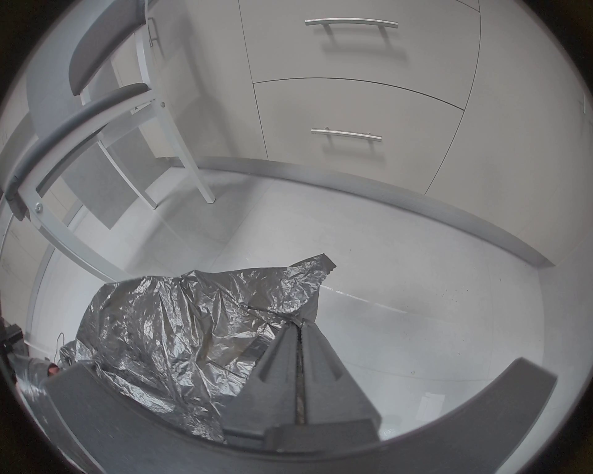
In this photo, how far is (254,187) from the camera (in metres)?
0.573

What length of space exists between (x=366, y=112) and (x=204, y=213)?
1.854ft

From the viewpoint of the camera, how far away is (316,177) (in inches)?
20.31

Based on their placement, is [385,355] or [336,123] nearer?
[385,355]

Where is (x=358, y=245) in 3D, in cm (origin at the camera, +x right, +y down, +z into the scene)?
(16.2, 2.1, 39.9)

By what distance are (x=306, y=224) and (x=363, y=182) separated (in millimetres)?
220

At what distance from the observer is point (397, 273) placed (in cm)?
34.6

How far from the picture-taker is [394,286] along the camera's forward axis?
0.329 meters

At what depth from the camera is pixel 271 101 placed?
0.308m

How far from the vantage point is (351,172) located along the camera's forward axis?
1.277 feet

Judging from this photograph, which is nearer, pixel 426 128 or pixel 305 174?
pixel 426 128

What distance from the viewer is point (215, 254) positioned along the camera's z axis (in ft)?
1.375

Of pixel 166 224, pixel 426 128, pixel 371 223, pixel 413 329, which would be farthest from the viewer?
pixel 166 224

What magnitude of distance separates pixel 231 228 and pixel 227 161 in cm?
34.9

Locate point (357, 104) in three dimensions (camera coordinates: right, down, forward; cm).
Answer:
(12.2, -26.7, 25.2)

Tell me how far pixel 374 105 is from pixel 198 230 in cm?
58.0

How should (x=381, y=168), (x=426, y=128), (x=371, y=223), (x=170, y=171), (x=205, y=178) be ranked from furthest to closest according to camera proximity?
(x=170, y=171), (x=205, y=178), (x=371, y=223), (x=381, y=168), (x=426, y=128)

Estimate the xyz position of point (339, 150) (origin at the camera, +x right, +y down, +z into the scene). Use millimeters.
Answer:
(105, -211, 352)

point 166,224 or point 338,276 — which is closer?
point 338,276

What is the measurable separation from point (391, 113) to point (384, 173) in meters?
0.145

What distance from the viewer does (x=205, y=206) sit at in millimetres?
542

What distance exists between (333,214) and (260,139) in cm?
30.5

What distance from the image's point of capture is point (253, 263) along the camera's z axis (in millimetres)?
397
